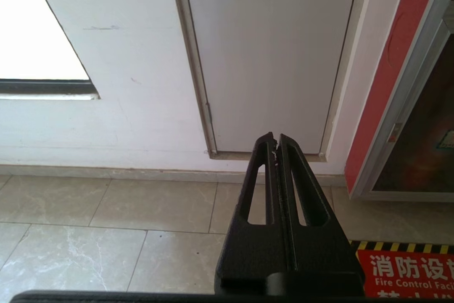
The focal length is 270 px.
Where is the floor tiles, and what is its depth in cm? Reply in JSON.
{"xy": [108, 235], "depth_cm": 128.4}
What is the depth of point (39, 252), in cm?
123.8
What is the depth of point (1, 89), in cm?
115.5
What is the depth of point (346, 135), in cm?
117.8
